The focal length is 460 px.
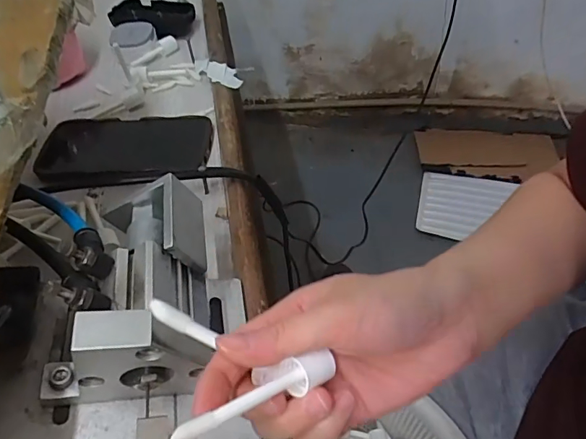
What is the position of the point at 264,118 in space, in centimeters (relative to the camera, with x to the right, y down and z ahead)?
(-9.8, -35.3, 159.5)

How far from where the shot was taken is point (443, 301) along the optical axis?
21.9 cm

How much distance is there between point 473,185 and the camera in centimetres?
138.8

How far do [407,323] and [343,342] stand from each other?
31 mm

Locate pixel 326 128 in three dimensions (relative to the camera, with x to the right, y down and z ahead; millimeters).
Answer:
(120, -323, 1619)

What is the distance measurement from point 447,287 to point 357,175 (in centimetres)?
131.6

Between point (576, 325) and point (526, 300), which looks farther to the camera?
point (576, 325)

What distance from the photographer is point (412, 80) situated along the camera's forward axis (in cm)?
145.4

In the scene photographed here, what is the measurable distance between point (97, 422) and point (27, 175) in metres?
0.29

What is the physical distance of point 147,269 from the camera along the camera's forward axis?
251 millimetres

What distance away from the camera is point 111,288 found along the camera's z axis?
0.816 feet

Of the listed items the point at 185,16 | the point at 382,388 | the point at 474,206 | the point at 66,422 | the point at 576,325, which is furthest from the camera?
the point at 474,206

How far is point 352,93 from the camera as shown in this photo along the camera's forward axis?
1.51 m

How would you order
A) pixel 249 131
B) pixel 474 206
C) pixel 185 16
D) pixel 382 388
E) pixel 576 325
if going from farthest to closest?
pixel 249 131, pixel 474 206, pixel 185 16, pixel 576 325, pixel 382 388

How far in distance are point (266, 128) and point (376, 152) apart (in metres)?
0.38

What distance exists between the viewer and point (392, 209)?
1373mm

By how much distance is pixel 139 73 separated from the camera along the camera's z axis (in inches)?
20.93

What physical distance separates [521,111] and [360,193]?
0.57 m

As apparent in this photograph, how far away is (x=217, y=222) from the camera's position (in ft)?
1.31

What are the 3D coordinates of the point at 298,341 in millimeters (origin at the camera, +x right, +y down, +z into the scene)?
(3, 54, 204)

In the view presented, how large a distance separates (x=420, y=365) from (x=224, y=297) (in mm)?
157

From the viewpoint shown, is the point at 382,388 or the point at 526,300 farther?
the point at 526,300

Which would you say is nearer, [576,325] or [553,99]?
[576,325]
